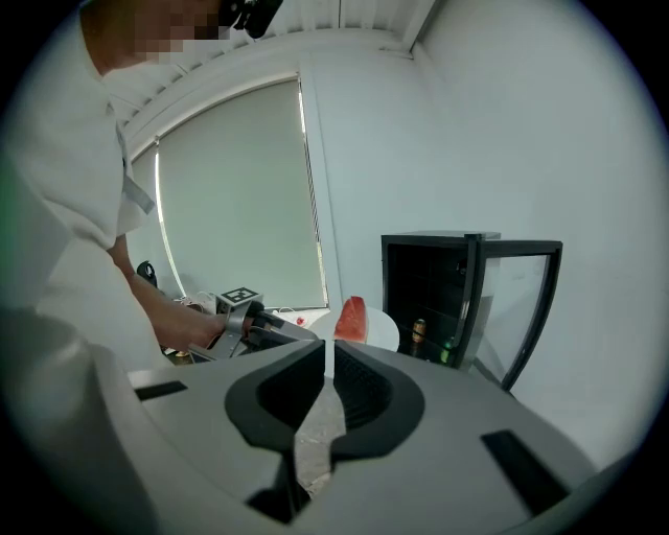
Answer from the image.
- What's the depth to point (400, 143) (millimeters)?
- 831 mm
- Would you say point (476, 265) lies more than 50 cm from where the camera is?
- no
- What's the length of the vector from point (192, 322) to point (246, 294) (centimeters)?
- 10 cm
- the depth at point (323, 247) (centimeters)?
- 104 cm
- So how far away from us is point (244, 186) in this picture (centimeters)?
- 105 cm
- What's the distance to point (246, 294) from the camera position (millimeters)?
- 255 mm
